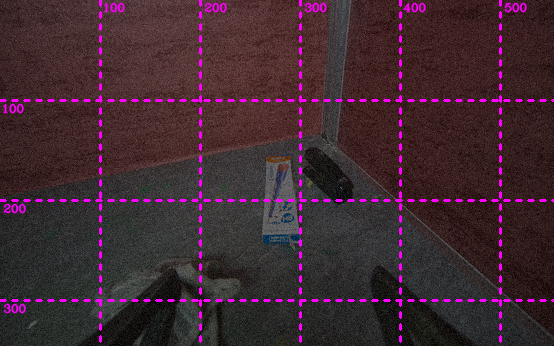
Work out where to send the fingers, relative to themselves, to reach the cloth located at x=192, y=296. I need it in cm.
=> left 7.7cm / down 9.1cm / forward 5.0cm
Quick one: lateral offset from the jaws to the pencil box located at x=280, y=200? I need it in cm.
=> right 0.9cm
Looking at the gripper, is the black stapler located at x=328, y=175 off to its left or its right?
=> right
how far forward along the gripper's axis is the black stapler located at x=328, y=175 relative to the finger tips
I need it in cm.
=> 22.3cm
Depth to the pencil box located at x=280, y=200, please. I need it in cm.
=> 30.4cm
